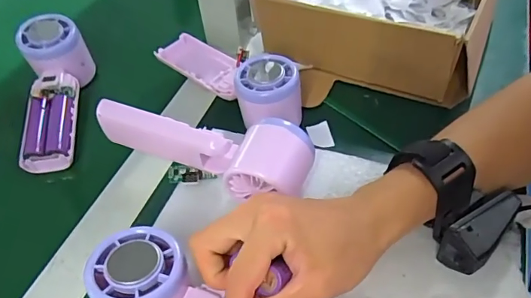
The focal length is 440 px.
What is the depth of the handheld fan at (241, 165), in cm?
34.0
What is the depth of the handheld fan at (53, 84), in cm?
41.7
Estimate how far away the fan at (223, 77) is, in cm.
41.5
